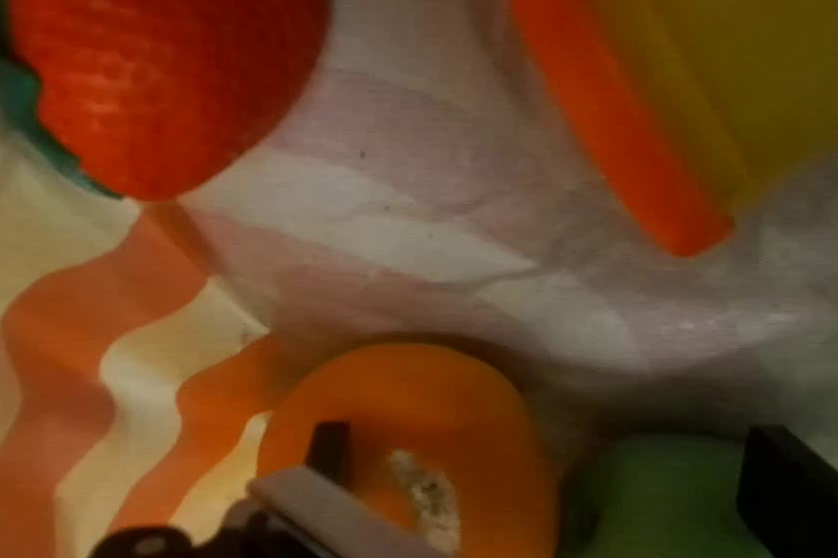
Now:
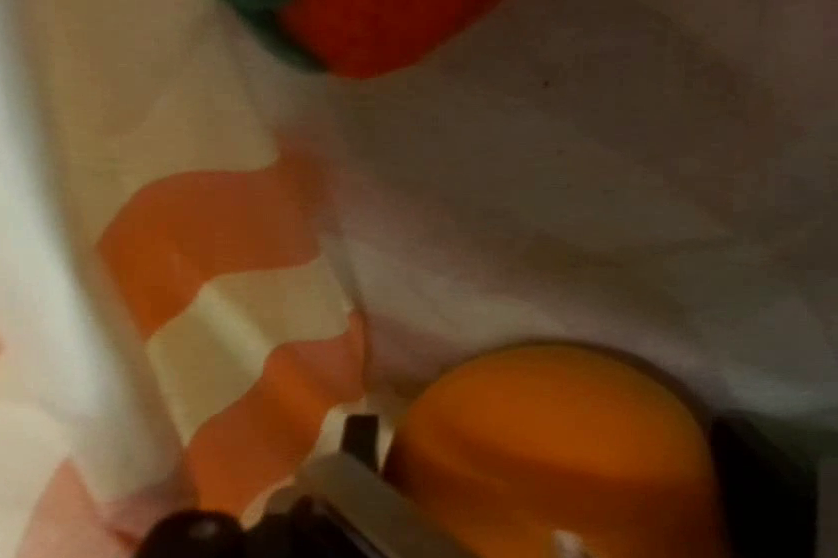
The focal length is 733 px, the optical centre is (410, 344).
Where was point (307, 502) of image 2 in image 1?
on the gripper
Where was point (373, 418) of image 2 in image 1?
on the gripper
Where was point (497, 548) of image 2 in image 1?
out of view
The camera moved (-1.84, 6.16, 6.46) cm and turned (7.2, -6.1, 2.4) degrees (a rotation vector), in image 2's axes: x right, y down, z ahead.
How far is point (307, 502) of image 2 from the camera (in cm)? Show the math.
Same point in image 1: it moves with the camera, so can't triangulate
Estimated depth ≈ 11.8 cm
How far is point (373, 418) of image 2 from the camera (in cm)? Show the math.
Same point in image 1: it moves with the camera, so can't triangulate
Estimated depth ≈ 15.2 cm
